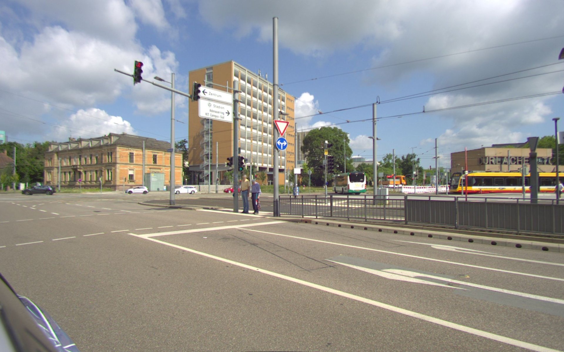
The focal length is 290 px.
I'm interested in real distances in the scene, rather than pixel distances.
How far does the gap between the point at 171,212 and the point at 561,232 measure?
15.6 m

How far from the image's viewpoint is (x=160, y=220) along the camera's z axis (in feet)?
38.3

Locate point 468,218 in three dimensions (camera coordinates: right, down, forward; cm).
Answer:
(551, 122, 844)

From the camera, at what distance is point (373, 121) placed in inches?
844

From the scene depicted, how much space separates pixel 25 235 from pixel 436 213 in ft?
39.4

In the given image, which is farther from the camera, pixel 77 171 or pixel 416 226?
pixel 77 171

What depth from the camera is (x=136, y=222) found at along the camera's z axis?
11015 millimetres

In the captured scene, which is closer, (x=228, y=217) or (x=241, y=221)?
(x=241, y=221)

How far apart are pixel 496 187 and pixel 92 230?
52543 millimetres

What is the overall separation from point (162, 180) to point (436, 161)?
5722 centimetres

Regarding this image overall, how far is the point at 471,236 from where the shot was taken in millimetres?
8106

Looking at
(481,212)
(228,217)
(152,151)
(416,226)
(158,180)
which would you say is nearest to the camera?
(481,212)

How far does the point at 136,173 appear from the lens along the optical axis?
2891 inches

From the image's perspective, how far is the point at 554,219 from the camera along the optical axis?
7235 mm

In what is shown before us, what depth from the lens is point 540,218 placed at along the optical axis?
7.42m

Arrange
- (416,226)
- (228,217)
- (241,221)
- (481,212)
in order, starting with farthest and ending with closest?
1. (228,217)
2. (241,221)
3. (416,226)
4. (481,212)

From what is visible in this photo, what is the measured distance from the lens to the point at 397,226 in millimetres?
9631

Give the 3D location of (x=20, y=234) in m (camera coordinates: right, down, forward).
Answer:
(-7.52, 1.68, 8.57)

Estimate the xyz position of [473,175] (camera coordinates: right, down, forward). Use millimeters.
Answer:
(29635, 63, 44223)

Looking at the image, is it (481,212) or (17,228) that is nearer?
(481,212)

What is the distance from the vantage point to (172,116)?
20.5 m

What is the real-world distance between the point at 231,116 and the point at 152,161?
68437 mm

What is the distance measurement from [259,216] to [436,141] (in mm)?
32294
